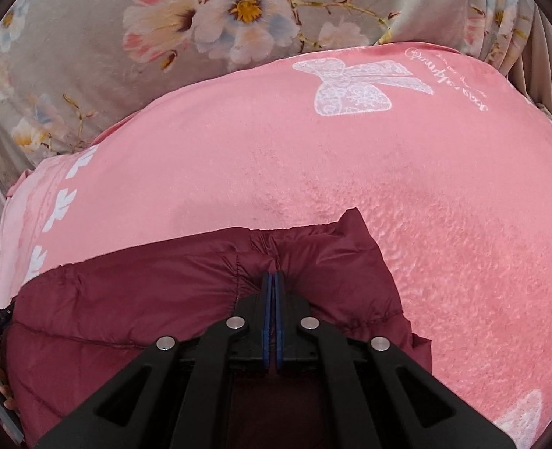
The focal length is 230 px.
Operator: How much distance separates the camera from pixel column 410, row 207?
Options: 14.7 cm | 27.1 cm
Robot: 14.7 cm
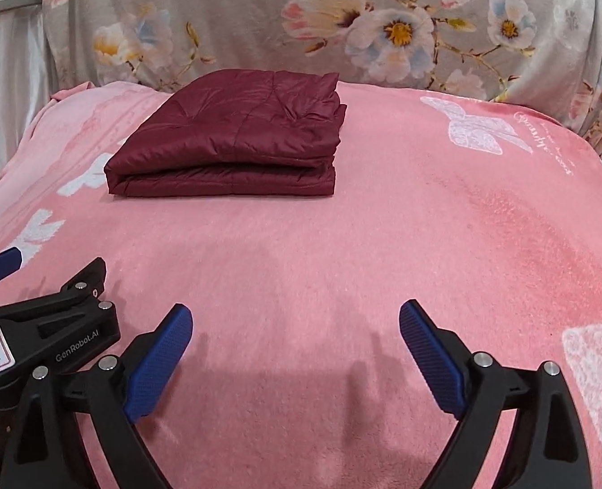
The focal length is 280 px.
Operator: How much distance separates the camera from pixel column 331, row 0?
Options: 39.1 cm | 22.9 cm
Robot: 39.1 cm
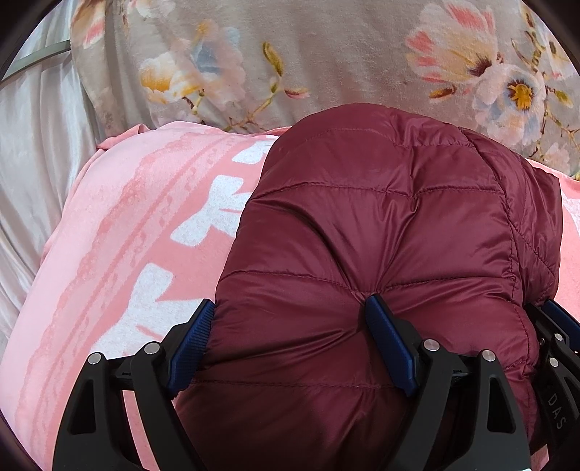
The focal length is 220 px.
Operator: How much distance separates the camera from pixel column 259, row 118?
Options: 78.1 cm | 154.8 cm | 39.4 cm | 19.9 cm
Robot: 39.4 cm
